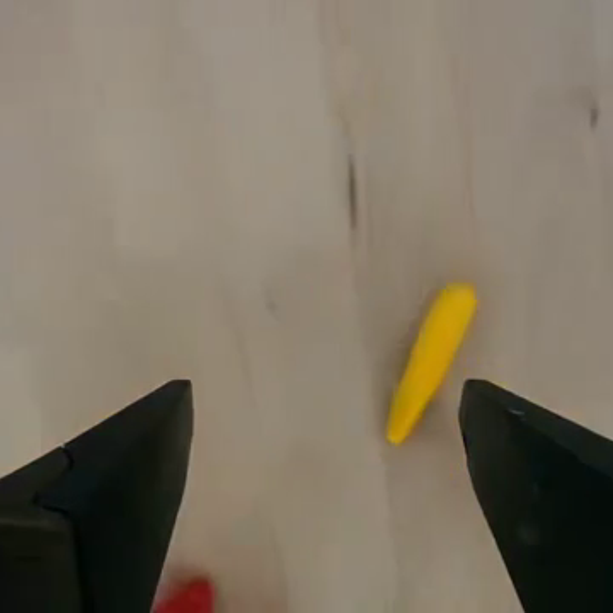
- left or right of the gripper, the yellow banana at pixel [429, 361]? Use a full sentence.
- For alignment with the yellow banana at pixel [429, 361], the direction of travel is right.
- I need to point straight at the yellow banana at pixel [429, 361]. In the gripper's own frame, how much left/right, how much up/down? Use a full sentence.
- The alignment correction needed for the yellow banana at pixel [429, 361] in the tool frame is 0.052 metres right and 0.033 metres down.
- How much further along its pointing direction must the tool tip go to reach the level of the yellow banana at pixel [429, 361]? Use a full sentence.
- In the pointing direction, the distance still to close between the jaws and the yellow banana at pixel [429, 361] is 0.093 metres.
